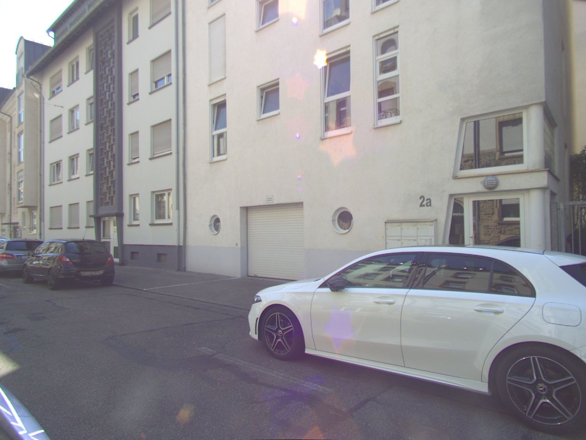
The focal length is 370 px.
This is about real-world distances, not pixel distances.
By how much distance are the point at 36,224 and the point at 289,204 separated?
23.8m

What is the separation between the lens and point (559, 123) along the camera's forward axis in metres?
8.16

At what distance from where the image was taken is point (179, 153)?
1439 cm

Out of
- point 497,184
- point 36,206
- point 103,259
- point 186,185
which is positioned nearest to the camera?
point 497,184

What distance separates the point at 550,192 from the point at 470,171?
56.9 inches

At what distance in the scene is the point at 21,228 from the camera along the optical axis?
97.4ft

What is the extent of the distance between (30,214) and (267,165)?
25.2 metres

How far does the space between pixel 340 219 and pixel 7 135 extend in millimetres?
37734

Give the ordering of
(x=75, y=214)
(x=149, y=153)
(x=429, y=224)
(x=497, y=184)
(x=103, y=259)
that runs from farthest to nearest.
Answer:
(x=75, y=214), (x=149, y=153), (x=103, y=259), (x=429, y=224), (x=497, y=184)

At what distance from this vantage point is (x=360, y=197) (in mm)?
9090

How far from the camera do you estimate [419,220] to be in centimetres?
802

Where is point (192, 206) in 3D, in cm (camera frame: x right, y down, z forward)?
(-378, -48, 1384)

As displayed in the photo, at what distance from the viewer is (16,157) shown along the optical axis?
3122 cm

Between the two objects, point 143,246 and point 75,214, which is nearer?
point 143,246

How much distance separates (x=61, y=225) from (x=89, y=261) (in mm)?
14901

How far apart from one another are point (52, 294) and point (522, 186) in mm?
11386

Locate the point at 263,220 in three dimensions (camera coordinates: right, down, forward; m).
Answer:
(-0.97, 0.00, 11.83)

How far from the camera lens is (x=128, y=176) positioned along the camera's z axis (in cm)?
1721

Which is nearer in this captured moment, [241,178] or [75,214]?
[241,178]

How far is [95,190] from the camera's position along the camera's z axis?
19.0 metres

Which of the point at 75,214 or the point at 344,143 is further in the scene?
the point at 75,214

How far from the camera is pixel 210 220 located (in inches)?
517

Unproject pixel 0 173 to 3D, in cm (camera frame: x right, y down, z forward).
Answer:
(-2702, -421, 3400)
